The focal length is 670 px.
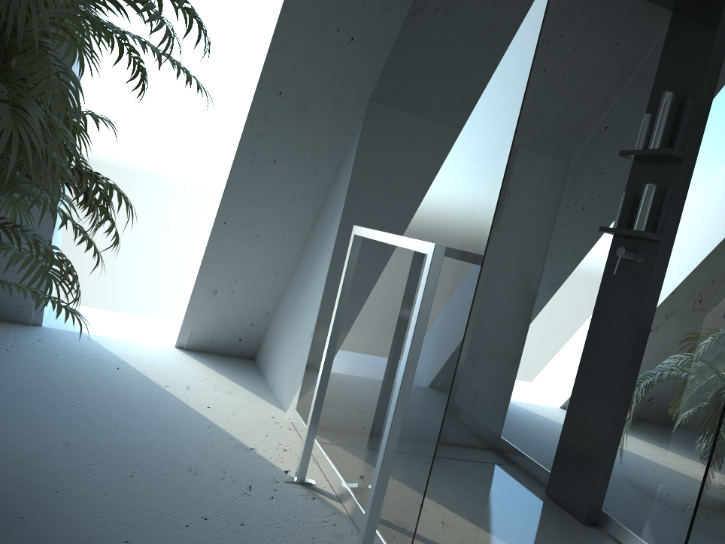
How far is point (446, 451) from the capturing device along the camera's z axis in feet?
9.64

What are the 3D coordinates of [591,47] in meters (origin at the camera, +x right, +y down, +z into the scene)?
(0.91, -0.89, 2.66)

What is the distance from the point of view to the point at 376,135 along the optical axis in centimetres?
252

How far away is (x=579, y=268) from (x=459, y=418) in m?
0.86

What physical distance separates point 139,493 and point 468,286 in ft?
3.52

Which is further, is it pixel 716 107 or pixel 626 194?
pixel 626 194

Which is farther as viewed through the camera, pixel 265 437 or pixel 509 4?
pixel 265 437

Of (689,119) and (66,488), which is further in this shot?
(689,119)

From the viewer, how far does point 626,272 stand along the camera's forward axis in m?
2.48

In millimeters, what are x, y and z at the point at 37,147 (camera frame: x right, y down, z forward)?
(-583, -224, 1197)

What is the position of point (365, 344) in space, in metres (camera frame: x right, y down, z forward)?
(0.01, 0.24, 2.20)

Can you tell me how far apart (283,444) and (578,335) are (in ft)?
4.17

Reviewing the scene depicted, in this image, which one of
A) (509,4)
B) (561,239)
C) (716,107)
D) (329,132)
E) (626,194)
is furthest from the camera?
(561,239)

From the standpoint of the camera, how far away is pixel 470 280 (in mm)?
1627

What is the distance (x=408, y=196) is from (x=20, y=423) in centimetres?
143

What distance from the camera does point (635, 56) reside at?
2712 mm

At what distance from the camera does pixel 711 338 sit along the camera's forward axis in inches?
84.6

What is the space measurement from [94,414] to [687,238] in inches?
85.3

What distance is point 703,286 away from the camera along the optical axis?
2.22m

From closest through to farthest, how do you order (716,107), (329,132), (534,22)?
(534,22) < (716,107) < (329,132)

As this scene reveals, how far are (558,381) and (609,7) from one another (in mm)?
1495

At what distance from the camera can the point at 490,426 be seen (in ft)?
10.2

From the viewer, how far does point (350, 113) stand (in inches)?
108
